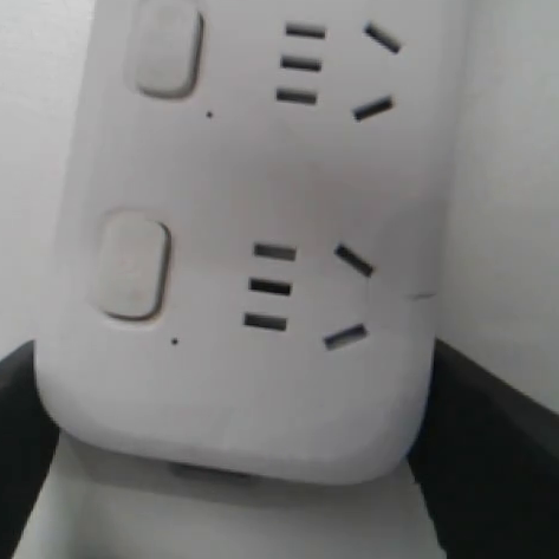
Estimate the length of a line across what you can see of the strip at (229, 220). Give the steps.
Actual size ≈ 6.6 cm
Edge pixels: (61, 203), (439, 242)
Size in the image = √((439 - 61)² + (242 - 203)²) = 380 px
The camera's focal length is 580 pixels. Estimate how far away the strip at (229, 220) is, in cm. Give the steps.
Distance from the camera = focal length × actual size / size in the image = 580 × 6.6 / 380 = 10.1 cm
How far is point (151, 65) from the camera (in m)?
0.106
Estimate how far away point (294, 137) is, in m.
0.103
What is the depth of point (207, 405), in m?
0.096
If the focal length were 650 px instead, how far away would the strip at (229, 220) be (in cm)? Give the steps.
Distance from the camera = focal length × actual size / size in the image = 650 × 6.6 / 380 = 11.3 cm
